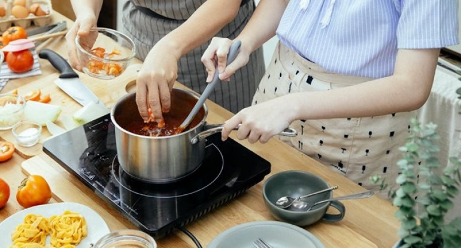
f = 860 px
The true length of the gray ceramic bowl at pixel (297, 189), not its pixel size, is 0.16 metres.
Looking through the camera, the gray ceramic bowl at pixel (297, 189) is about 1.59 metres away.
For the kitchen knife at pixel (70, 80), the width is 0.05 metres.
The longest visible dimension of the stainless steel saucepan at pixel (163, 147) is 0.32 metres.
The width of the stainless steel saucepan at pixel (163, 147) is 0.17 metres.
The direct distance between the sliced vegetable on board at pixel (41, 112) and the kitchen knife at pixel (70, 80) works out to 0.16 metres.
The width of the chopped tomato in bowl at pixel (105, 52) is 0.12 metres.
